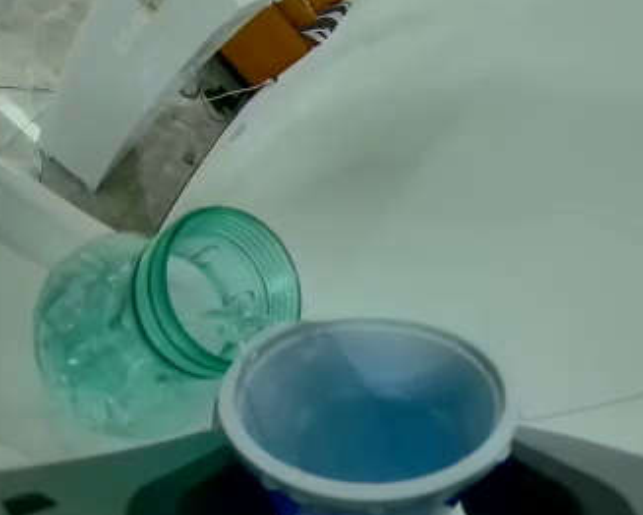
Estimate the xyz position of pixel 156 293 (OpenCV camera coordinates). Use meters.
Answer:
(-0.058, 0.012, 0.100)

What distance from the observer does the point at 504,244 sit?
172 millimetres

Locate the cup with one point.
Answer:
(364, 445)

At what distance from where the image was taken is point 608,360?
0.319ft

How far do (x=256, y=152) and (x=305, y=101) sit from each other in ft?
0.634

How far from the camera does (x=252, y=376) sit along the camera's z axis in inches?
3.18

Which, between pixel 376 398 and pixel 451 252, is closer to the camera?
pixel 376 398

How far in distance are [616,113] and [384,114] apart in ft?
0.970

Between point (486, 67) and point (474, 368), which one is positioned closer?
point (474, 368)

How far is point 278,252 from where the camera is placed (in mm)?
137

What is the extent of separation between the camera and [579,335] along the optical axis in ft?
0.373

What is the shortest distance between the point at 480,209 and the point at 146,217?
1.250 metres

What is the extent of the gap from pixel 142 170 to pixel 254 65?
859 millimetres

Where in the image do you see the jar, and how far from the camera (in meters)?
(158, 315), 0.101 meters

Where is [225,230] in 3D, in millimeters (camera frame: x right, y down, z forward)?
(-41, -11, 127)

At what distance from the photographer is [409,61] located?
480 millimetres

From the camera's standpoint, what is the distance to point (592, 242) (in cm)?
13.1

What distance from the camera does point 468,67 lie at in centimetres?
33.8

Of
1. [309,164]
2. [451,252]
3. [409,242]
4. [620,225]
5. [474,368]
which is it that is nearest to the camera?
[474,368]
